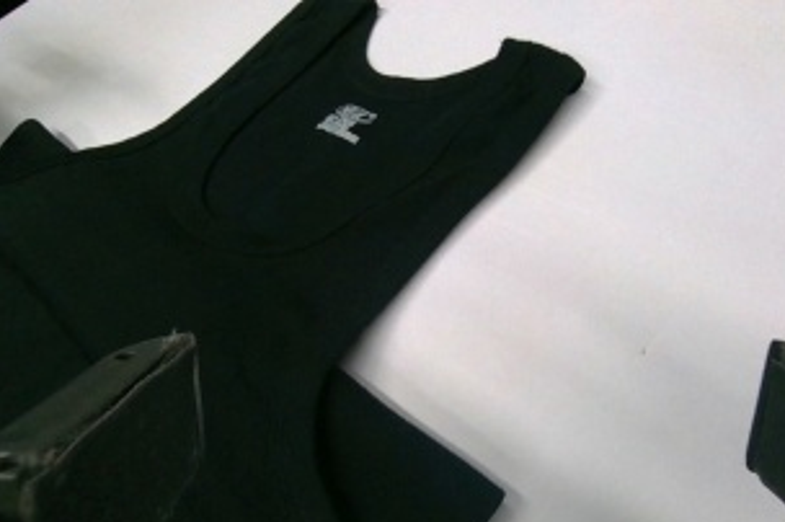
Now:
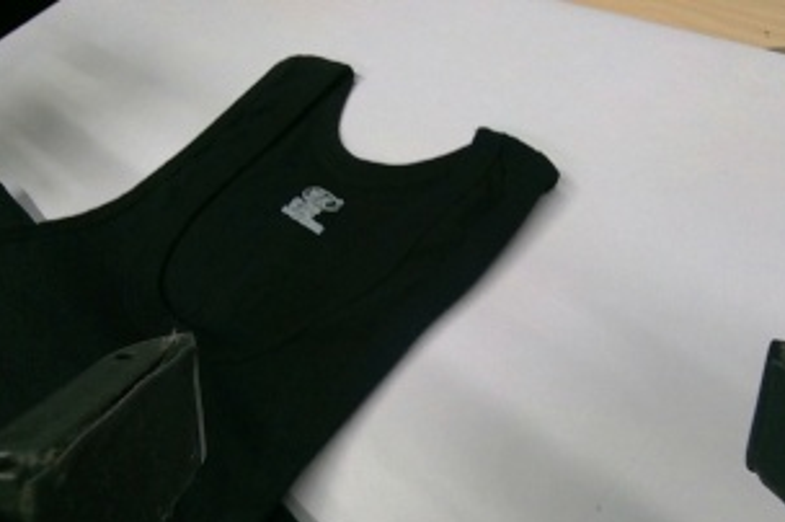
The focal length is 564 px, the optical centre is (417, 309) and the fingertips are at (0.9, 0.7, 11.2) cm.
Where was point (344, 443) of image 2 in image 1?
[395, 314]
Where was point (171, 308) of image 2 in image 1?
[215, 215]
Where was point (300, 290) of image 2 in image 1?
[341, 191]
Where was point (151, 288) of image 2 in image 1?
[194, 198]
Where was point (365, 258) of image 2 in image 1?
[402, 160]
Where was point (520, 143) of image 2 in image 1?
[545, 48]
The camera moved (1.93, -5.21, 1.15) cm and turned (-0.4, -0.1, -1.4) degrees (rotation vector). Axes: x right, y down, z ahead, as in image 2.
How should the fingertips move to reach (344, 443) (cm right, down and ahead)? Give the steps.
Same point in image 1: (395, 314)
Lens distortion: small
With the camera's turn undone = (395, 314) rotated by (0.4, 0.1, 1.4) degrees = (396, 310)
Parallax in y = 310 - 443 = -133 px
Pixels from centre = 310 - 309 = 1 px
Depth = (focal length * move down - pixels from centre * move ahead) / parallax = (564 * (-5.21) - 1 * 1.15) / (-133) = (-2938.44 - 1.15) / (-133) = -2939.59 / (-133) = 22.1 cm
Right of the camera = (x - centre x) * depth / focal length = (344 - 417) * 22.1 / 564 = -2.9 cm
Down from the camera = (y - centre y) * depth / focal length = (443 - 309) * 22.1 / 564 = 5.3 cm
Offset = (right, down, depth) - fingertips = (-2.9, 5.3, 22.1) - (0.9, 0.7, 11.2) = (-3.8, 4.6, 10.9) cm
Would the fingertips close on that exact spot? no
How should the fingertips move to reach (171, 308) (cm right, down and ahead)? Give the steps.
Same point in image 1: (215, 215)
Lens distortion: small
With the camera's turn undone = (215, 215) rotated by (0.4, 0.1, 1.4) degrees = (218, 206)
Parallax in y = 206 - 308 = -102 px
Pixels from centre = 206 - 309 = -103 px
Depth = (focal length * move down - pixels from centre * move ahead) / parallax = (564 * (-5.21) - (-103) * 1.15) / (-102) = (-2938.44 - (-118.45)) / (-102) = -2819.99 / (-102) = 27.6 cm
Right of the camera = (x - centre x) * depth / focal length = (171 - 417) * 27.6 / 564 = -12.0 cm
Down from the camera = (y - centre y) * depth / focal length = (308 - 309) * 27.6 / 564 = 0.0 cm
Offset = (right, down, depth) - fingertips = (-12.0, 0.0, 27.6) - (0.9, 0.7, 11.2) = (-12.9, -0.7, 16.4) cm
Would the fingertips close on that exact spot? no
